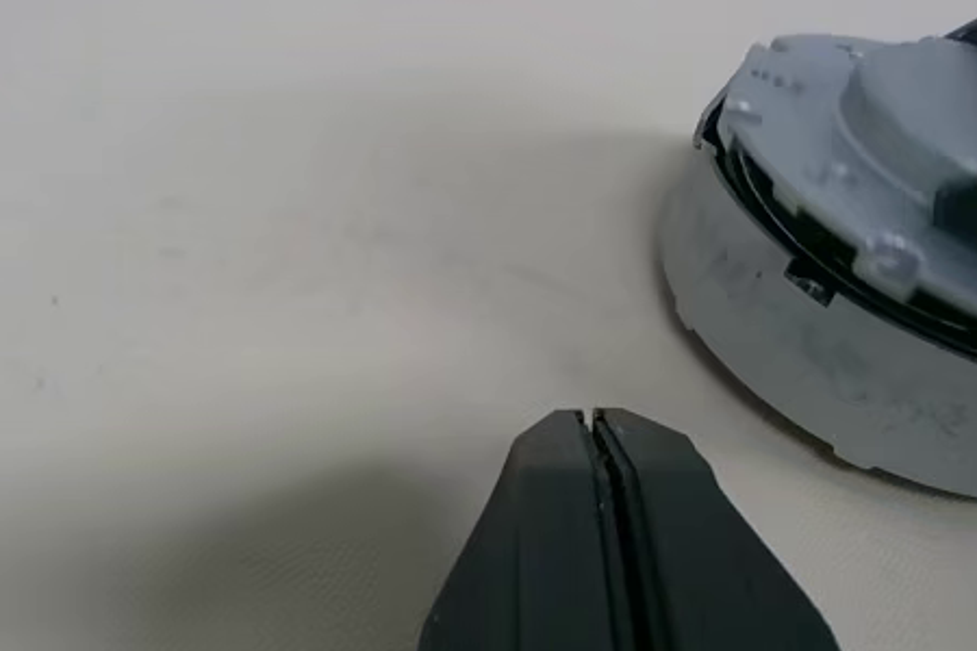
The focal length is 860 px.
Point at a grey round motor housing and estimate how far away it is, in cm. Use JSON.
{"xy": [845, 352], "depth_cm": 11.7}
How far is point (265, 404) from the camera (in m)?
0.12
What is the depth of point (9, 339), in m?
0.11
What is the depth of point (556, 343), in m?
0.13
